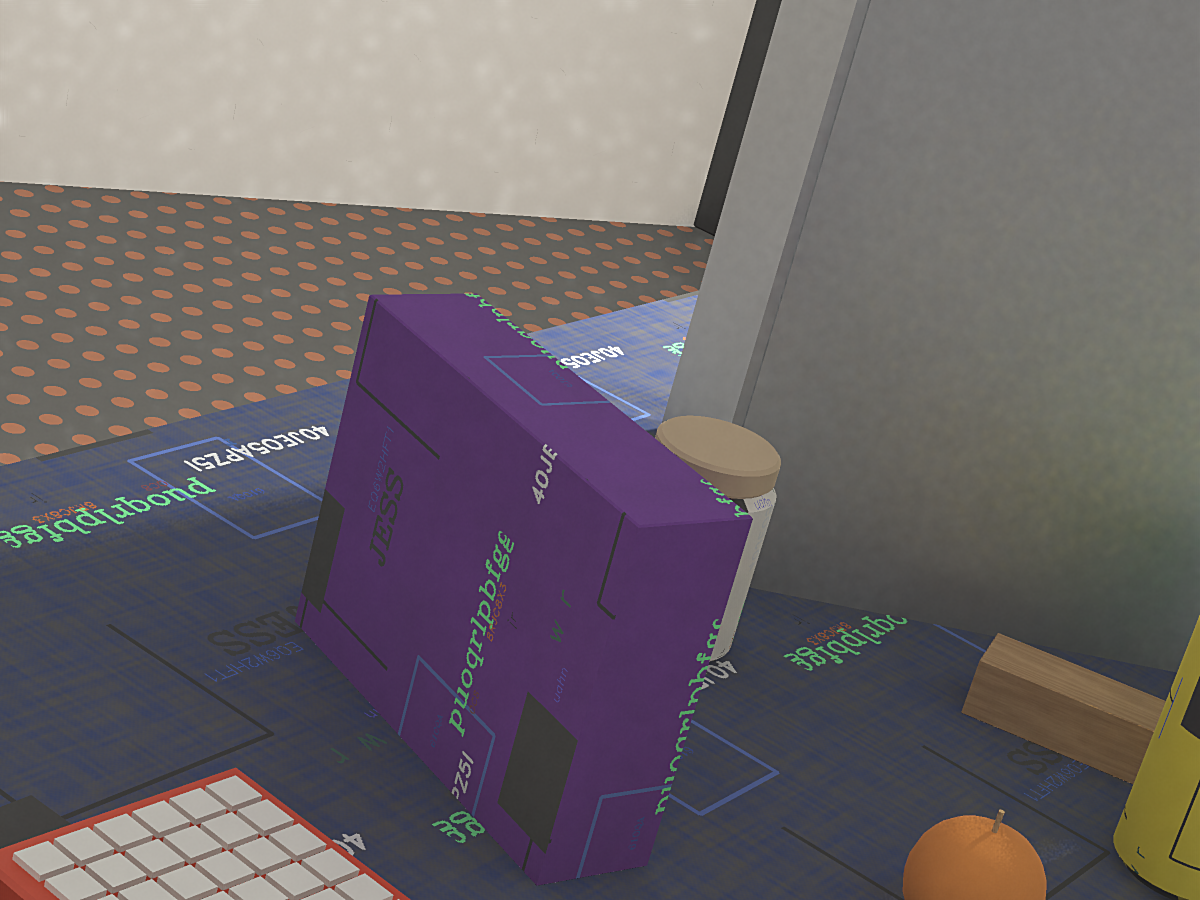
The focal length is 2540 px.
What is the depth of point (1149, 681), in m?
1.359
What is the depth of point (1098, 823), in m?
1.204
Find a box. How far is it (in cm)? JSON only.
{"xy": [518, 581], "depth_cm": 103.8}
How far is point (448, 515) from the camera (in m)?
1.077
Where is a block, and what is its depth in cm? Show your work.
Position in the image: (1063, 707)
Opposite edges: (1046, 747), (1079, 666)
Apparent span = √((1079 − 1046)² + (747 − 666)²) = 87 px
Real span ≈ 4.5 cm
Distance = focal length × real span ÷ apparent span = 2540 × 4.5 ÷ 87 = 131.4 cm
